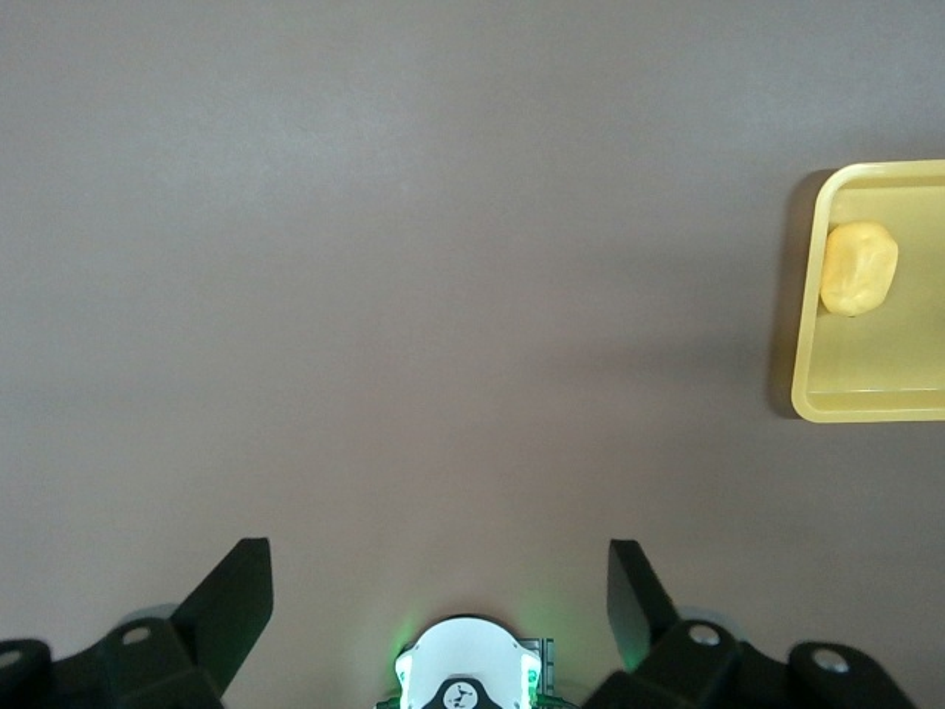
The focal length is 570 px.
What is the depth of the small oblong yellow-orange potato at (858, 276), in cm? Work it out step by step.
True size ≈ 8.8 cm
Opposite edges: (854, 315), (864, 222)
Size in the image = √((864 - 854)² + (315 - 222)²) = 94 px
Depth = focal length × true size / size in the image = 570 × 8.8 / 94 = 53.4 cm
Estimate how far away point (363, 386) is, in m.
0.632
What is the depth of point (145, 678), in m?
0.090
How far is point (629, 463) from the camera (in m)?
0.642
